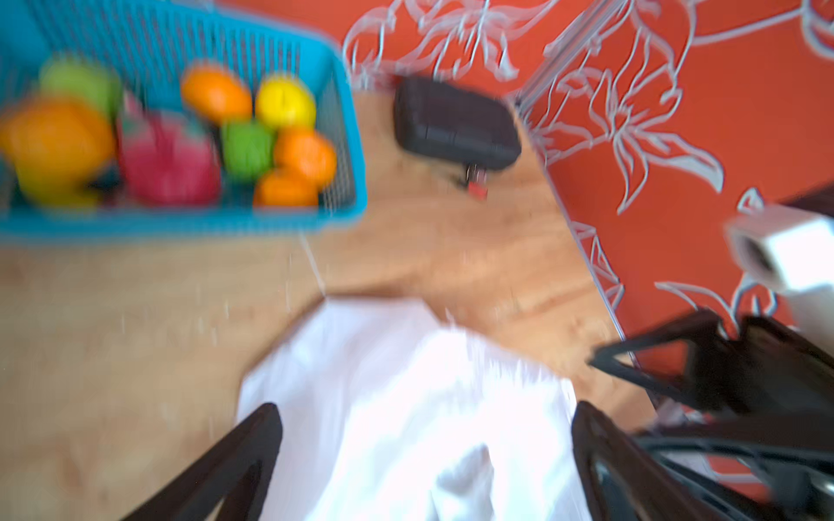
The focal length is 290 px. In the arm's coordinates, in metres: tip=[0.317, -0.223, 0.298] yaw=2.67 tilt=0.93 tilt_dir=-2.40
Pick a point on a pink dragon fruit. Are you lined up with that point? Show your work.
Pink dragon fruit: pixel (166, 162)
Spot straight below the gripper: (313, 389)
Error right in the image: about -0.167 m
Error up in the image: about 0.193 m
Image right, in the arm's axes = (cos(yaw), sin(yaw)) = (cos(2.67), sin(2.67)) = (-0.891, 0.454)
Image up, in the arm's axes = (-sin(yaw), cos(yaw)) = (-0.454, -0.891)
Move = error right * image right + error up * image up = -0.167 * (-0.891, 0.454) + 0.193 * (-0.454, -0.891) = (0.061, -0.248) m
New position = tip + move = (0.317, -0.223) + (0.061, -0.248) = (0.378, -0.471) m
Length of the move = sqrt(0.061^2 + (-0.248)^2) = 0.255 m
Lined up (within 0.02 m)? 0.255 >= 0.02, so no
